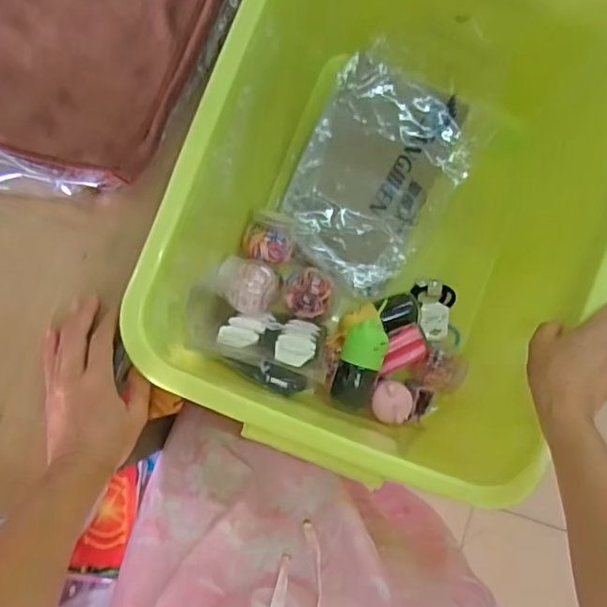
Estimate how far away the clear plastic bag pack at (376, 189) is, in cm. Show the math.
Edge pixels: (429, 83), (327, 274)
True span ≈ 29.2 cm
Span in pixels = √((429 − 327)² + (274 − 83)²) = 217 px
Focal length ≈ 560 px
Depth = focal length × true span / span in pixels = 560 × 29.2 / 217 = 75.4 cm
